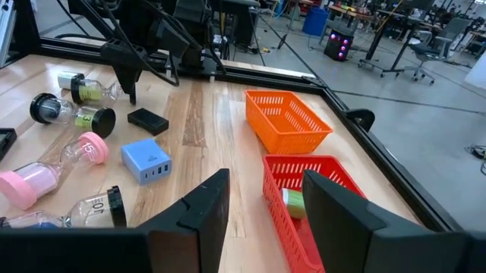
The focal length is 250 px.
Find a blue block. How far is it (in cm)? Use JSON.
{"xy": [147, 162], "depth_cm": 31.4}
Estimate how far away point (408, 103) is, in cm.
366.2
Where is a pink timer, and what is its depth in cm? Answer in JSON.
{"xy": [27, 182], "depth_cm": 24.8}
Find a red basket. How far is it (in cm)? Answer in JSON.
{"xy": [285, 167], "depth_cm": 33.8}
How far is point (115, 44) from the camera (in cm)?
34.3
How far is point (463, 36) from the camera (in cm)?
483.4
